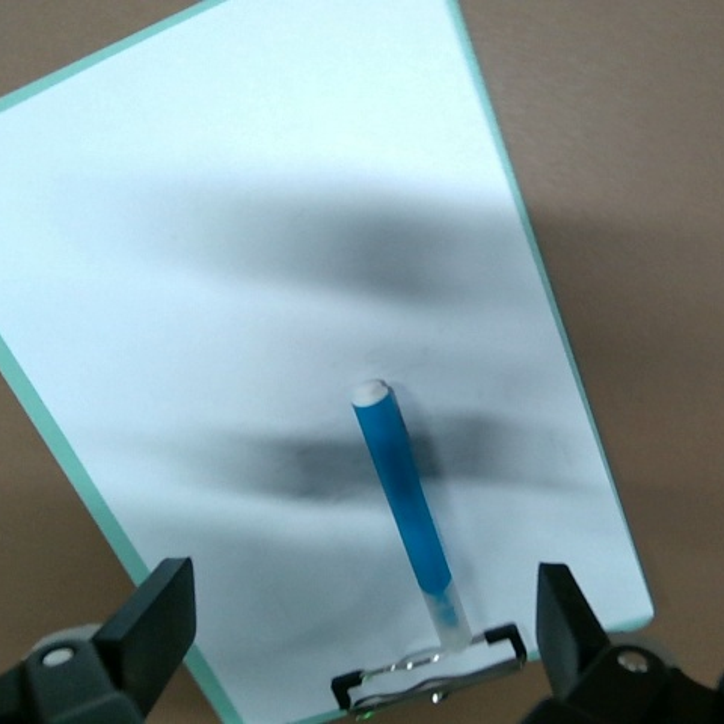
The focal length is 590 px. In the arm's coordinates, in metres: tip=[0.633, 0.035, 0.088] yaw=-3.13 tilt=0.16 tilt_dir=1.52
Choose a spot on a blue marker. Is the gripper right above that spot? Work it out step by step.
Blue marker: pixel (373, 400)
Going straight down, the gripper lands at: (382, 461)
Offset right in the image ≈ -0.004 m
Offset up in the image ≈ 0.025 m
Image right, in the arm's axes = (cos(yaw), sin(yaw)) = (cos(-3.13), sin(-3.13)) = (-1.000, -0.012)
Image up, in the arm's axes = (-sin(yaw), cos(yaw)) = (0.012, -1.000)
Move = offset right × image right + offset up × image up = -0.004 × (-1.000, -0.012) + 0.025 × (0.012, -1.000) = (0.004, -0.025) m
Target = tip + move = (0.633, 0.035) + (0.004, -0.025) = (0.637, 0.010) m
Length of the move = √(0.004² + (-0.025)²) = 0.025 m
Lined up (within 0.02 m)? 0.025 ≥ 0.02, so no
